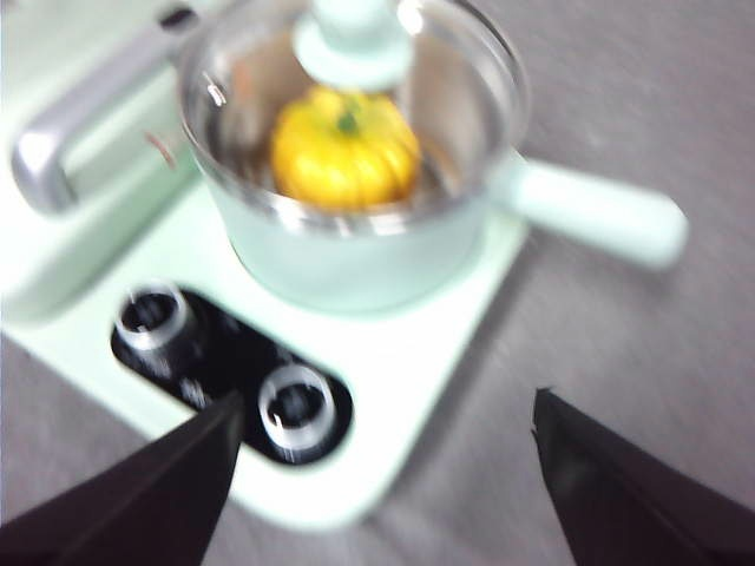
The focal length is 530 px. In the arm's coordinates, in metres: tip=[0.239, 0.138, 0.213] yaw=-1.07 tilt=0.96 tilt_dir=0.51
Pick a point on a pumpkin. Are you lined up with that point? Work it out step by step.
Pumpkin: at (345, 152)
Going straight down, the gripper lands at: (390, 538)
Offset right in the picture ≈ -0.023 m
Offset up in the picture ≈ 0.163 m
Picture right, in the arm's axes = (cos(yaw), sin(yaw)) = (cos(-1.07), sin(-1.07)) = (0.480, -0.877)
Picture up, in the arm's axes = (-sin(yaw), cos(yaw)) = (0.877, 0.480)
Move = offset right × picture right + offset up × picture up = -0.023 × (0.480, -0.877) + 0.163 × (0.877, 0.480) = (0.132, 0.098) m
New position = tip + move = (0.239, 0.138) + (0.132, 0.098) = (0.371, 0.236) m
Length of the move = √(0.132² + 0.098²) = 0.164 m
Lined up (within 0.02 m)? 0.164 ≥ 0.02, so no
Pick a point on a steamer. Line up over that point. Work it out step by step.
Steamer: at (355, 252)
Going straight down, the gripper lands at: (390, 538)
Offset right in the picture ≈ -0.016 m
Offset up in the picture ≈ 0.092 m
Picture right, in the arm's axes = (cos(yaw), sin(yaw)) = (cos(-1.07), sin(-1.07)) = (0.480, -0.877)
Picture up, in the arm's axes = (-sin(yaw), cos(yaw)) = (0.877, 0.480)
Move = offset right × picture right + offset up × picture up = -0.016 × (0.480, -0.877) + 0.092 × (0.877, 0.480) = (0.073, 0.058) m
New position = tip + move = (0.239, 0.138) + (0.073, 0.058) = (0.312, 0.196) m
Length of the move = √(0.073² + 0.058²) = 0.093 m
Already lined up (within 0.02 m)? 0.093 ≥ 0.02, so no
